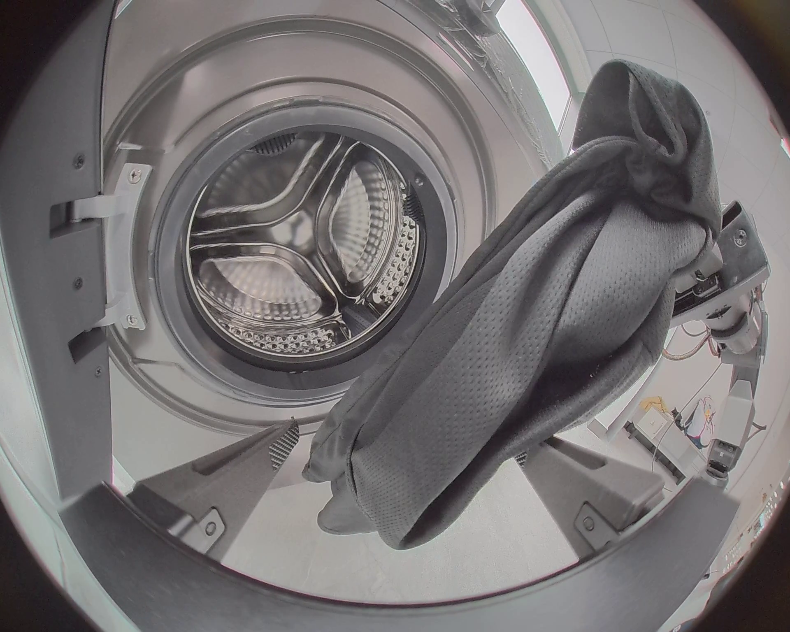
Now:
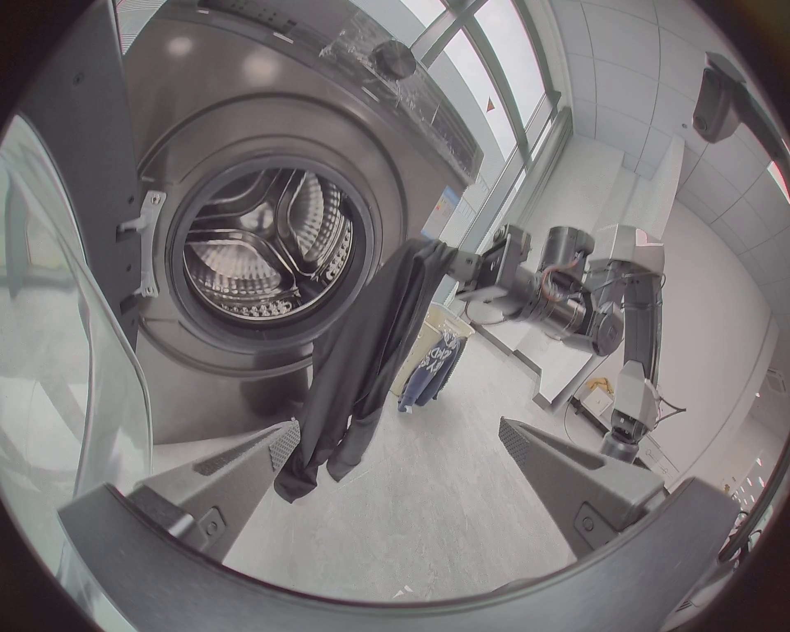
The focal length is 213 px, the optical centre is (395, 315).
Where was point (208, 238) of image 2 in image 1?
[236, 253]
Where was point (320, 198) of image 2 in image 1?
[364, 201]
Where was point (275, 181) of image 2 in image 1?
[316, 182]
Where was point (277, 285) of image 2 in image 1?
[316, 310]
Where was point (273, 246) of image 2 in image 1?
[311, 263]
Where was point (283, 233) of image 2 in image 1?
[324, 249]
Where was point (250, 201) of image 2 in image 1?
[285, 208]
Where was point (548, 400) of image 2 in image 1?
[605, 427]
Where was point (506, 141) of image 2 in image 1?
hidden
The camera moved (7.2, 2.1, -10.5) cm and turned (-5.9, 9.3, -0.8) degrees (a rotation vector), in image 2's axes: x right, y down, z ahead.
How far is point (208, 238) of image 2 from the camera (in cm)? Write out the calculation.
In image 1: (236, 253)
Lens distortion: too large to triangulate
Depth ~ 38.9 cm
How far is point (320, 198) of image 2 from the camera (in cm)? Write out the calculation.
In image 1: (364, 201)
Lens distortion: too large to triangulate
Depth ~ 52.6 cm
